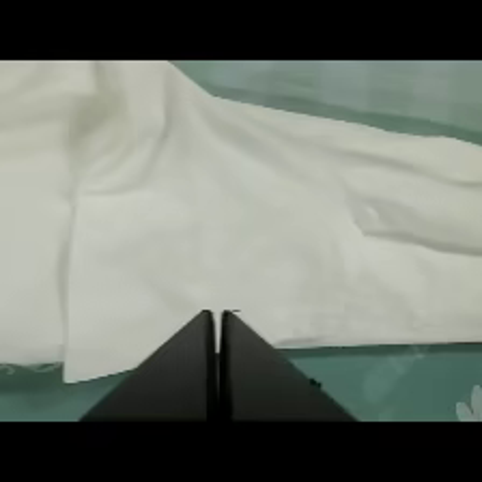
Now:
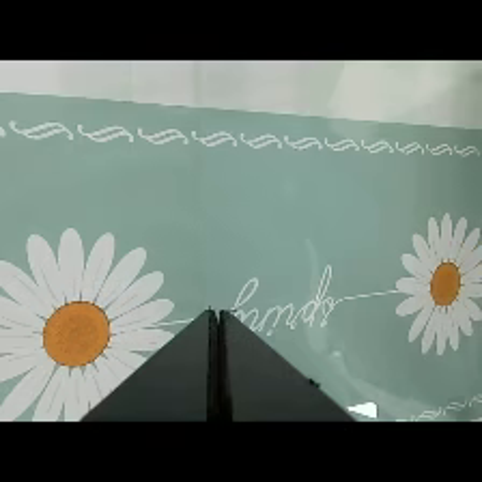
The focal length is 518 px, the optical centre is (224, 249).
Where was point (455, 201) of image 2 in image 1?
out of view
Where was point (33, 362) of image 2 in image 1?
out of view
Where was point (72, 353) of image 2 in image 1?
out of view
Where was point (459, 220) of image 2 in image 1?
out of view
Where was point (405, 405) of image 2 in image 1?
out of view
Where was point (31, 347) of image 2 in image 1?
out of view
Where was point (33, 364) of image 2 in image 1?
out of view
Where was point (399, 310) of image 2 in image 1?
out of view
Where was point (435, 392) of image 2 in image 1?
out of view
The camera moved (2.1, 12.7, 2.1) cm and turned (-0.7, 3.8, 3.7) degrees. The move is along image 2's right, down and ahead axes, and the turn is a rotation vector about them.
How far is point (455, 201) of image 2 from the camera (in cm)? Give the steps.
In image 1: out of view, so can't triangulate
Depth ≈ 44.1 cm
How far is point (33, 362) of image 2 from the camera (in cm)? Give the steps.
In image 1: out of view, so can't triangulate
Depth ≈ 28.2 cm
